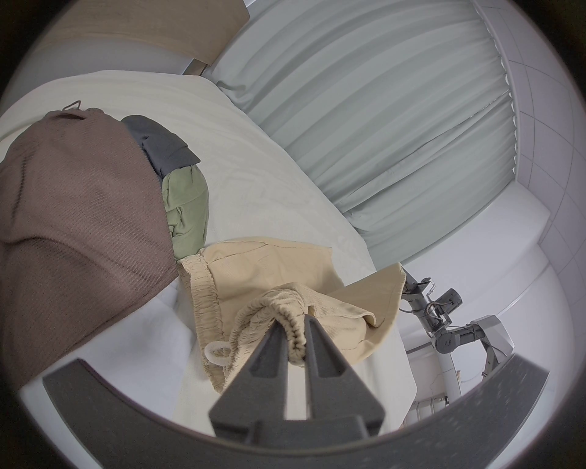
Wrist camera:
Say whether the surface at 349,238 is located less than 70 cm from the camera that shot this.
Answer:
nope
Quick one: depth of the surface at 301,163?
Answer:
110.2 cm
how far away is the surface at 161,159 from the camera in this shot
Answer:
15.6 cm
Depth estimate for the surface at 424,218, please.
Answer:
140.1 cm
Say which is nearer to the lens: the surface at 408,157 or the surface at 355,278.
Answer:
the surface at 355,278
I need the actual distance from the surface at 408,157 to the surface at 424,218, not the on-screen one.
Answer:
77.2 cm
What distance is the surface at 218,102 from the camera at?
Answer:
55.0 cm
